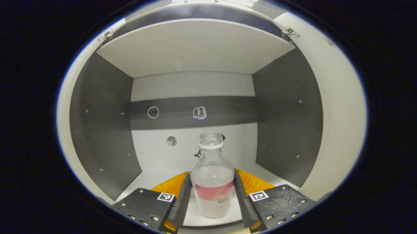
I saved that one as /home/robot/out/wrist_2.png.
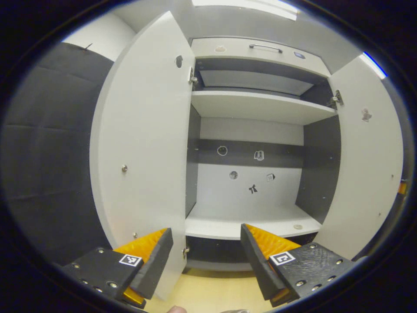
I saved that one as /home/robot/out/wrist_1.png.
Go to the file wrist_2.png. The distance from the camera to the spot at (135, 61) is 21 centimeters.
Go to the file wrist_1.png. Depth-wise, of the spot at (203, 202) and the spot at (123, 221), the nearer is the spot at (123, 221).
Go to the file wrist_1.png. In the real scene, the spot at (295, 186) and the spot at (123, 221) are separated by 68 centimeters, point to point.
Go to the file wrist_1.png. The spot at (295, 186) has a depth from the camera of 56 centimeters.
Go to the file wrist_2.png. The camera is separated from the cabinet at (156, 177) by 31 centimeters.
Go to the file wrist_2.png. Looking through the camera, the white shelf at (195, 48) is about 21 centimeters away.
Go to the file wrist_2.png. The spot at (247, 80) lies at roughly 38 centimeters from the camera.
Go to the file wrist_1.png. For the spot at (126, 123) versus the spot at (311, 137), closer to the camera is the spot at (126, 123).
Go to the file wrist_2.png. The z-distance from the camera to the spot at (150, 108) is 33 centimeters.
